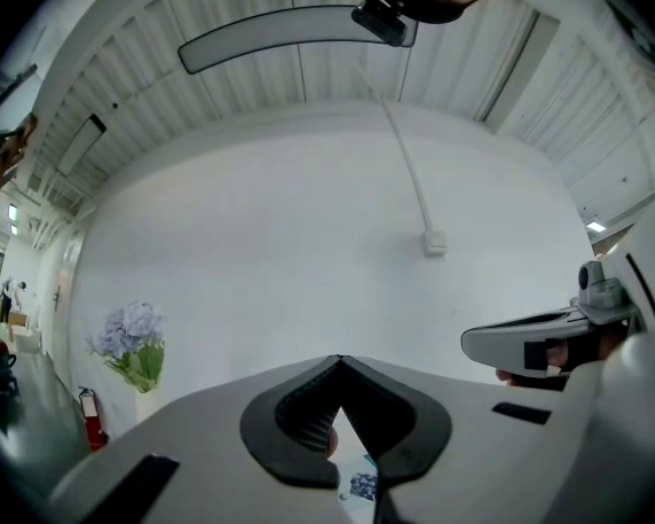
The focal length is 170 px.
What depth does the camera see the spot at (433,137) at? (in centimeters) The camera is 78.7 centimeters from the spot at (433,137).
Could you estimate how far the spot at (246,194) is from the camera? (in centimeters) 73.2 centimeters from the camera.
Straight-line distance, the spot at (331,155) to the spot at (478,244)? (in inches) The distance is about 30.5 inches.
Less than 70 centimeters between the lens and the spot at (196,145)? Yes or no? No
